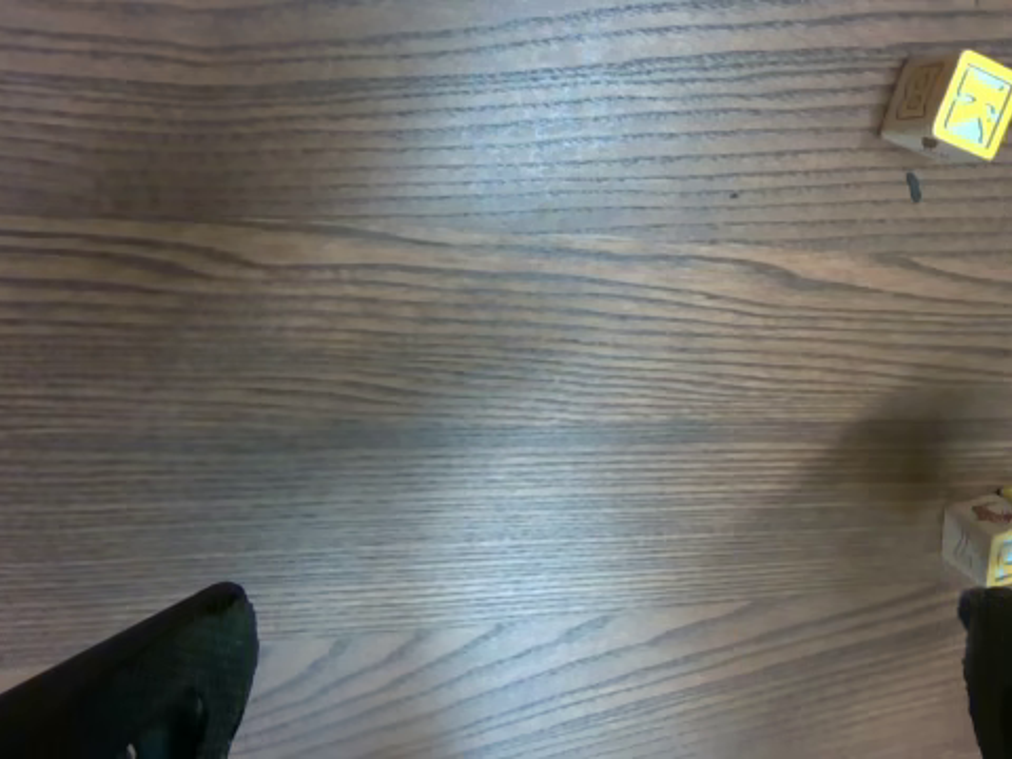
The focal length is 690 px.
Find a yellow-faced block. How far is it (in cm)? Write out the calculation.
Location: (958, 91)
Edge pixels: (897, 84), (1008, 124)
Size in pixels = sqrt((1008 - 897)^2 + (124 - 84)^2) = 118 px
Actual size: about 4.1 cm
Depth = focal length * actual size / size in pixels = 690 * 4.1 / 118 = 24.0 cm
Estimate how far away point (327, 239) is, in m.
0.226
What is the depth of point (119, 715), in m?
0.069
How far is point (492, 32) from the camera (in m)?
0.219
